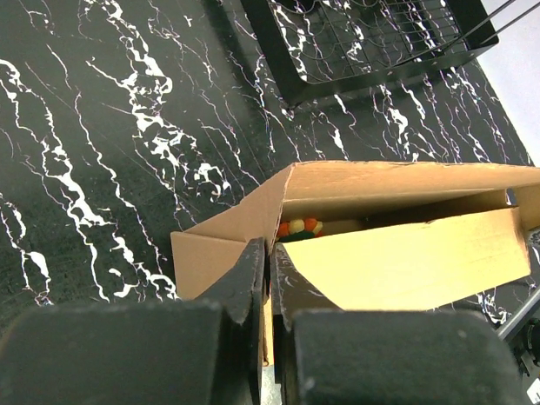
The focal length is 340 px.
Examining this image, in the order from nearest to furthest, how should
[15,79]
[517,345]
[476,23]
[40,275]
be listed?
1. [40,275]
2. [15,79]
3. [517,345]
4. [476,23]

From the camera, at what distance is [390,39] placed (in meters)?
0.552

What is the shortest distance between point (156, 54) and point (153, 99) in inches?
2.32

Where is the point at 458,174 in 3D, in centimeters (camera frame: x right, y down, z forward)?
(11.1, -1.7, 19.8)

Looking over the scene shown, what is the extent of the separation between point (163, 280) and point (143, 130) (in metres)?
0.163

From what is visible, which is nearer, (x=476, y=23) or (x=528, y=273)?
(x=528, y=273)

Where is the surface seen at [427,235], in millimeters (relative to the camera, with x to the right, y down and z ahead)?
(106, 23, 226)

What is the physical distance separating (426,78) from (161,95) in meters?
0.435

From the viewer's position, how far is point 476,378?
32mm

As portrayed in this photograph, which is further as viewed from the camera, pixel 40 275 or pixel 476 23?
pixel 476 23

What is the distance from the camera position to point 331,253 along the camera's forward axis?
0.190m

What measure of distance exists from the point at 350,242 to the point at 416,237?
56 mm

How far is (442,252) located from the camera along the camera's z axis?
0.760 feet

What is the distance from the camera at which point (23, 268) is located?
30.4cm

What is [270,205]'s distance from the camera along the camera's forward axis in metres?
0.131

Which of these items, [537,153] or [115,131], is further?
[537,153]

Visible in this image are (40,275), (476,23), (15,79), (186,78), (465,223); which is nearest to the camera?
(465,223)

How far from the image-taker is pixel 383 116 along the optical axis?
508mm

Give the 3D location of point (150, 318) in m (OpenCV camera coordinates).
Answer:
(-0.012, 0.012, 0.034)

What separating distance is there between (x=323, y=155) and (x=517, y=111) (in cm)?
45.7

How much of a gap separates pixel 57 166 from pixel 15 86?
0.091 metres

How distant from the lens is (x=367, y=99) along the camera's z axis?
0.504m

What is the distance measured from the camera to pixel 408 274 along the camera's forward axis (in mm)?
216
